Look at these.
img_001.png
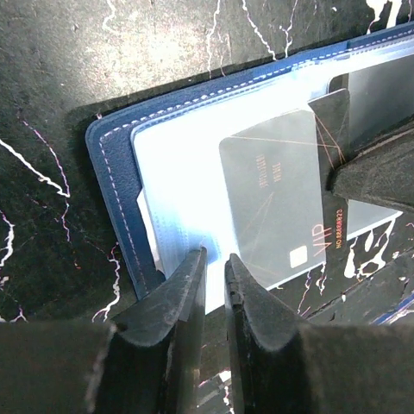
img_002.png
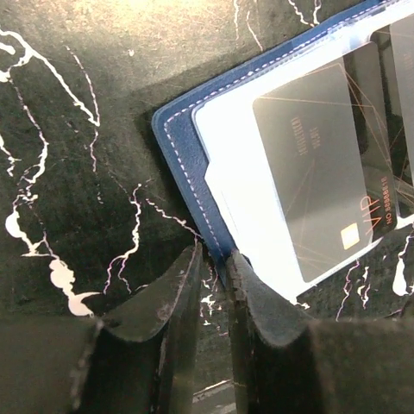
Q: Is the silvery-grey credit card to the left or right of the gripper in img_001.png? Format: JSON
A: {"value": "right"}
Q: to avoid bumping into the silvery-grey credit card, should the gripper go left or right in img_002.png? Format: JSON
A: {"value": "left"}
